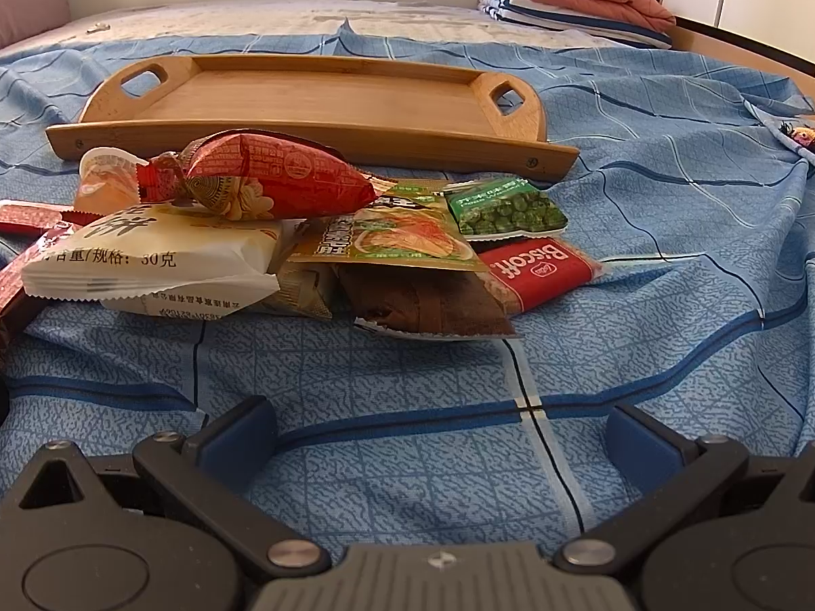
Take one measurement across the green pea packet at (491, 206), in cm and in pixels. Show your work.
True span ≈ 5.0 cm
Opposite edges: (450, 209), (554, 203)
Span in pixels = √((554 - 450)² + (209 - 203)²) = 104 px
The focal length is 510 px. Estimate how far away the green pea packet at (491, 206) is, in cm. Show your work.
Distance = focal length × true span / span in pixels = 510 × 5.0 / 104 = 24.5 cm
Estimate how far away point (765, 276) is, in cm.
18.7
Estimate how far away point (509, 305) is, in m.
0.19
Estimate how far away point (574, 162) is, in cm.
34.7
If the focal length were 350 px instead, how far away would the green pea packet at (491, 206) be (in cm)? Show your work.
Distance = focal length × true span / span in pixels = 350 × 5.0 / 104 = 16.8 cm
